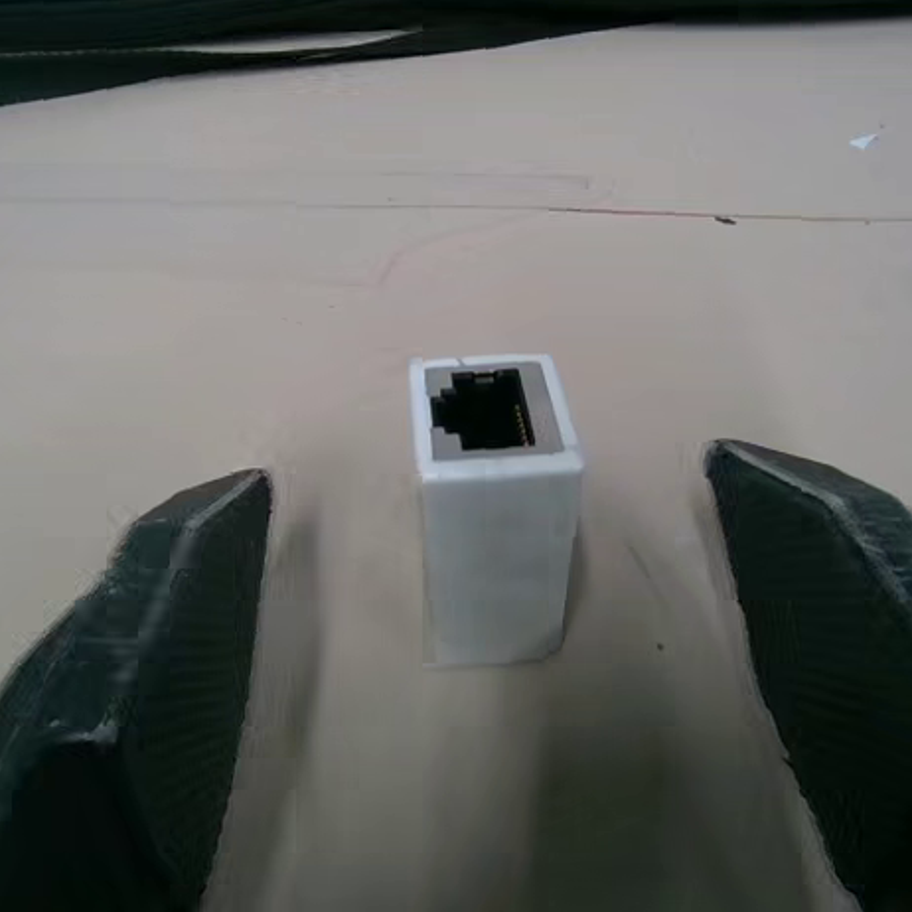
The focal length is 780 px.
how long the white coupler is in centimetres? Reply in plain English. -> Roughly 3.9cm at its longest.
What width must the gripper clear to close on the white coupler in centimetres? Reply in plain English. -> About 1.6cm.
